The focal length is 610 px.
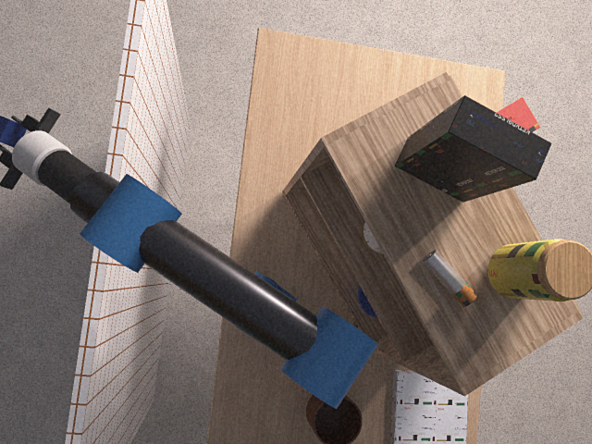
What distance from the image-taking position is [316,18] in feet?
6.848

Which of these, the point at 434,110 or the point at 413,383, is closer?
the point at 434,110

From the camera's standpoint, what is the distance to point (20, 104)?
1.946 m

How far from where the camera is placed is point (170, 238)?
2.265ft

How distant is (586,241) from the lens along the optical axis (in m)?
2.138

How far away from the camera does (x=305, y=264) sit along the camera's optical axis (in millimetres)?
1128

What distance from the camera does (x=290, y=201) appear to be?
112.5cm

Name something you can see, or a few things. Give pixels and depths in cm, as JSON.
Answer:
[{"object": "box", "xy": [473, 152], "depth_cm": 54.7}, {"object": "battery", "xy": [450, 278], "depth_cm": 67.4}, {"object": "jar", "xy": [543, 270], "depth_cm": 57.8}, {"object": "block", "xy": [4, 129], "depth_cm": 79.0}]

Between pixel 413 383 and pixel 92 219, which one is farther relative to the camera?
pixel 413 383

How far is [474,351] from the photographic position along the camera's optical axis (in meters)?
0.692

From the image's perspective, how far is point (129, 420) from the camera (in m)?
1.369

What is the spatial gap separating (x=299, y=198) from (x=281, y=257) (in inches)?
4.46

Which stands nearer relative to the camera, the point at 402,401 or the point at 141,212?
the point at 141,212

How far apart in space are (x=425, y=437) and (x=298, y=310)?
1.826 ft

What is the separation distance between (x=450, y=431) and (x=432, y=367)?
367 millimetres

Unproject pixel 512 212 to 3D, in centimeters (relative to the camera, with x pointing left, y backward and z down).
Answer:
(-25.7, -71.2, -1.2)

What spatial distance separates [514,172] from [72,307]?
5.420 feet

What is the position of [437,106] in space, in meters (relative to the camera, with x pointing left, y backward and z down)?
(-0.167, -0.712, -0.136)
